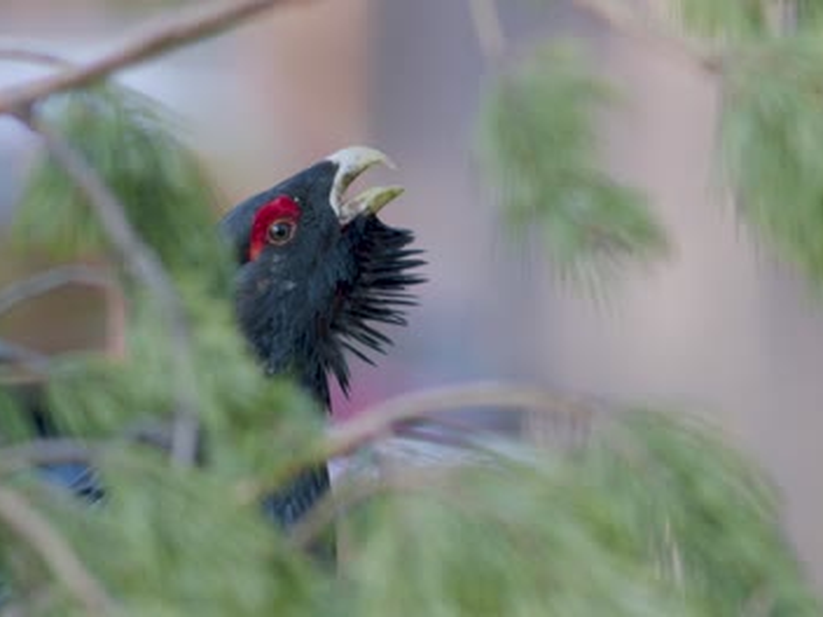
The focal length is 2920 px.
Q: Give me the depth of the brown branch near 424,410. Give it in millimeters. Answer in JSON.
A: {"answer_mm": 1718}
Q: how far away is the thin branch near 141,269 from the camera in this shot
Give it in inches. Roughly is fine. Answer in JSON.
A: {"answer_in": 72}
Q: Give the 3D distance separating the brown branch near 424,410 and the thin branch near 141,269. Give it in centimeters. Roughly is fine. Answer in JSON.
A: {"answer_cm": 22}
